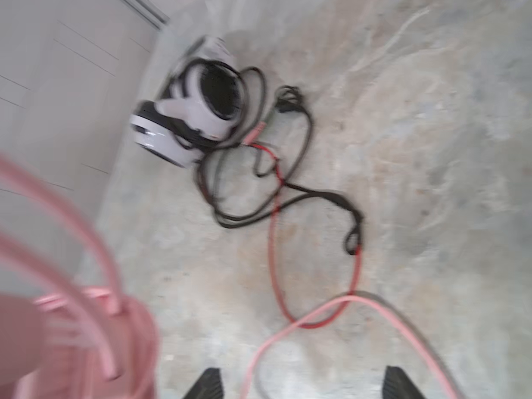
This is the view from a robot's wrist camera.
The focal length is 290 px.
Relative to my fingers, the white-and-black headphones at column 188, row 120 is on my left.
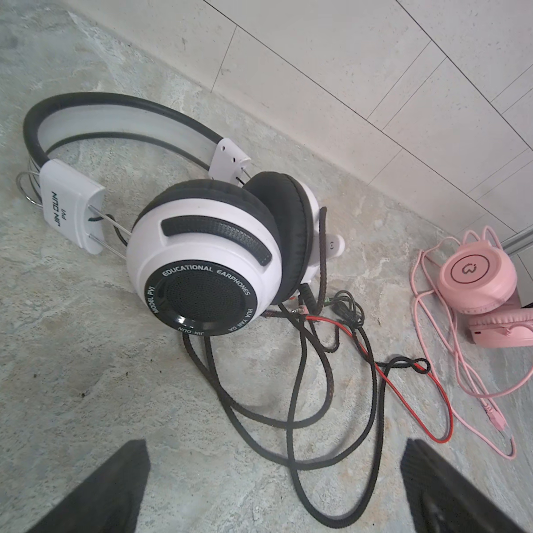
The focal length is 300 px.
Relative to my fingers, the white-and-black headphones at column 214, row 258 is on my left.
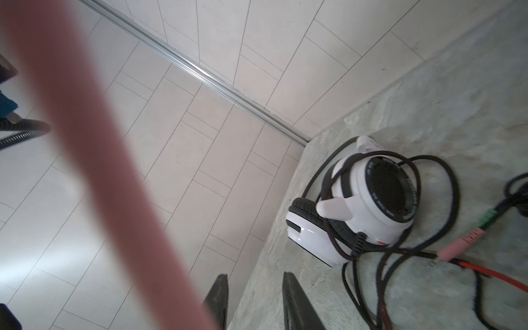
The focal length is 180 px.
Relative to my fingers, the white-and-black headphones at column 371, row 205 is on my right.
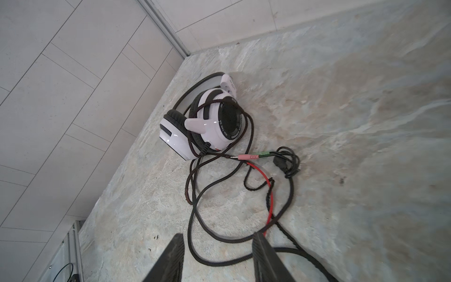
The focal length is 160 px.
Relative to my fingers, the white-and-black headphones at column 207, row 117 is on my left.
